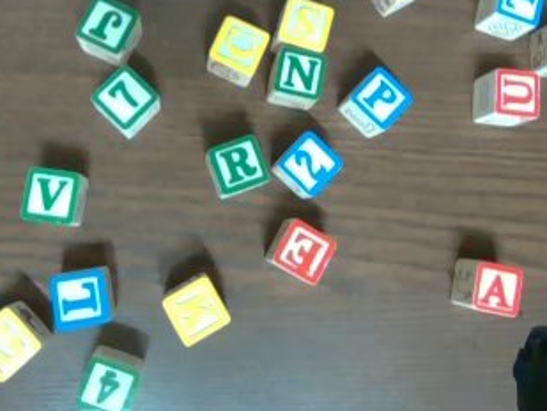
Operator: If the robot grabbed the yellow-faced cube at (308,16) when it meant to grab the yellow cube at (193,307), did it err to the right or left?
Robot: right
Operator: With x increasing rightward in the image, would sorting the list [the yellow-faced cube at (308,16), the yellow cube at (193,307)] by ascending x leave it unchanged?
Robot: no
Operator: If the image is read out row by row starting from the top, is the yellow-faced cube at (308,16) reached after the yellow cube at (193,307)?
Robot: no
